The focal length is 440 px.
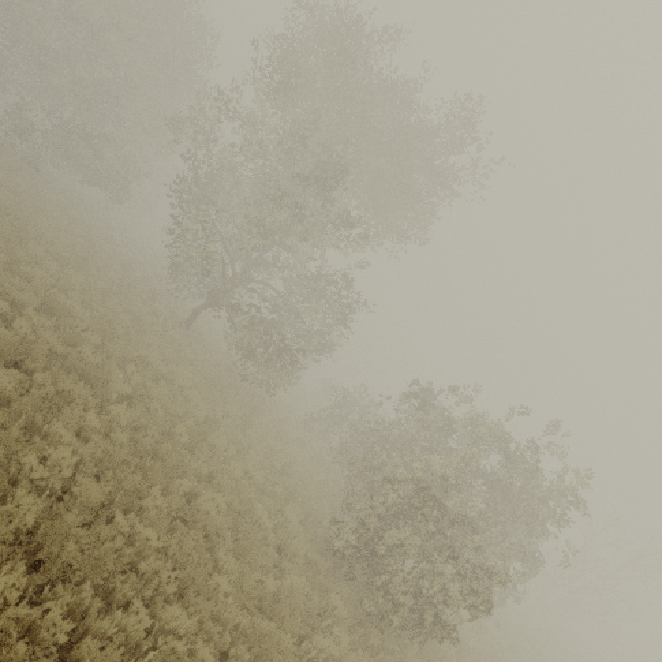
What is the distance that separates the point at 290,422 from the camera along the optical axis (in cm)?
2278

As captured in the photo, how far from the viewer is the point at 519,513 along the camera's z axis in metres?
13.7

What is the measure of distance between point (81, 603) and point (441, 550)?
8.13 m

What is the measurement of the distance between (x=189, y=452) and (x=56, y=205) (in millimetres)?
20338

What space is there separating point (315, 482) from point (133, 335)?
8713 millimetres

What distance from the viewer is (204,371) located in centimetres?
1749

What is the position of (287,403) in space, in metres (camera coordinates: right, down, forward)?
(-2.89, 4.68, 27.67)

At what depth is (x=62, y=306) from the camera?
11.7 metres

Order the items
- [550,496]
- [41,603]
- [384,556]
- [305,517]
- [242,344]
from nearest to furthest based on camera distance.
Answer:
1. [41,603]
2. [384,556]
3. [305,517]
4. [550,496]
5. [242,344]

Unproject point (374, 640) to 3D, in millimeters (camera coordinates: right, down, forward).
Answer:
(914, 6745, 9428)

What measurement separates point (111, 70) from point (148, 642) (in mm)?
31445

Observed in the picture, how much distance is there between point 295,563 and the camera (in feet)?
32.6

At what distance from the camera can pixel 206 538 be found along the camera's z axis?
8.43 metres

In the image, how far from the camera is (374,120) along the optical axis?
21617 mm

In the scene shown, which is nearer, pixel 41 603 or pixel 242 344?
pixel 41 603

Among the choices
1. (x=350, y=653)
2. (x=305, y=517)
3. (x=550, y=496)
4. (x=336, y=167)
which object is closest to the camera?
(x=350, y=653)

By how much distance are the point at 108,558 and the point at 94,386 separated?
499cm

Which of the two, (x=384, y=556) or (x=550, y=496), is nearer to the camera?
(x=384, y=556)

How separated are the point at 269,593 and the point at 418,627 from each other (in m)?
4.35

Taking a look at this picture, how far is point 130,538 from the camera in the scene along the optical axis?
6.35m

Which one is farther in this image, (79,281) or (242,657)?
(79,281)

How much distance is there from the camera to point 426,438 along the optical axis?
17602mm

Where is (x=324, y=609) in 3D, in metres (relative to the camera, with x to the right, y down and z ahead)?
(-0.17, 5.63, 8.68)
